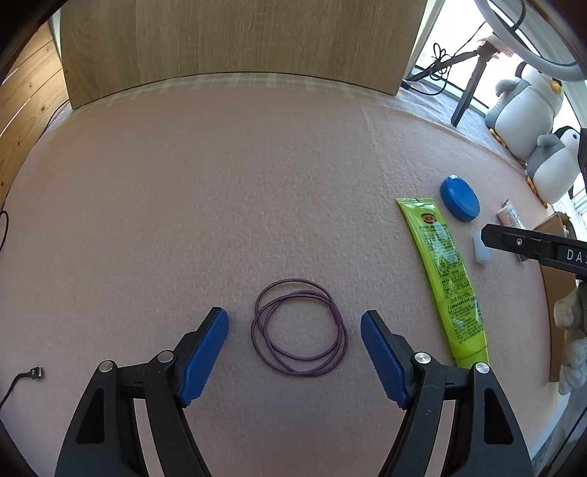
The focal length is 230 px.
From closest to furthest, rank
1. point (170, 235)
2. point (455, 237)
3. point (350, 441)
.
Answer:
point (350, 441), point (170, 235), point (455, 237)

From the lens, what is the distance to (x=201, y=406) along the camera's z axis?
0.099m

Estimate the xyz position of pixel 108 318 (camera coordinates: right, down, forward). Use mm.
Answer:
(-123, 45, 107)

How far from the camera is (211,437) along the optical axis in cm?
9.2

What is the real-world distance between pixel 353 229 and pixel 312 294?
5.5 centimetres

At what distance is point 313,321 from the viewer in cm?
12.7

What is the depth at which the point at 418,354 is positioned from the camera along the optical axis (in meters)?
0.072

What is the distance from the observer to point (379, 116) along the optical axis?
0.219 m

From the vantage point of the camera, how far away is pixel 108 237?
4.99 inches

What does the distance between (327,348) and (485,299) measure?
6.18 inches

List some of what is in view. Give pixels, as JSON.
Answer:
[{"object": "wooden board", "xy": [234, 40]}]

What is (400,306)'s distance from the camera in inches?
5.38

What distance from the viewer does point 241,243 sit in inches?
5.48

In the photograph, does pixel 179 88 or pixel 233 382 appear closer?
pixel 233 382

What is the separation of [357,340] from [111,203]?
0.209 meters

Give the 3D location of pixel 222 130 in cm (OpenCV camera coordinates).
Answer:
(-6.6, -10.9, 17.7)

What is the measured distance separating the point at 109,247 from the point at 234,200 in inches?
4.03

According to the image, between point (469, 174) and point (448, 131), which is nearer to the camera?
point (469, 174)
